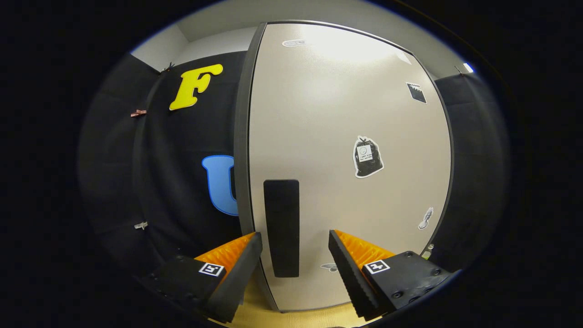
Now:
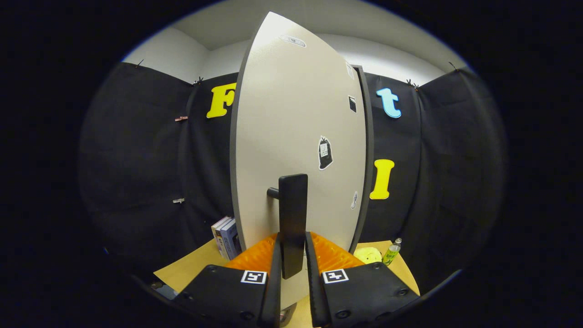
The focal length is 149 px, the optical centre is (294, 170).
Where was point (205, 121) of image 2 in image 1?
[166, 115]
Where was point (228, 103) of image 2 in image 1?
[201, 89]
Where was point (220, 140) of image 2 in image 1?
[184, 140]
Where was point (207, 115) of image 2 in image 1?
[171, 107]
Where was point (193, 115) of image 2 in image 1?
[153, 108]
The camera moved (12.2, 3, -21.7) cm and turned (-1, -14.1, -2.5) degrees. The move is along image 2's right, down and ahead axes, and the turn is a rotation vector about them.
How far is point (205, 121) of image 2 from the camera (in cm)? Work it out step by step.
Same point in image 1: (166, 115)
Lens distortion: too large to triangulate
Depth ≈ 83.1 cm
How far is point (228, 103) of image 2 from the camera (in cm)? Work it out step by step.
Same point in image 1: (201, 89)
Lens distortion: too large to triangulate
Depth ≈ 80.5 cm
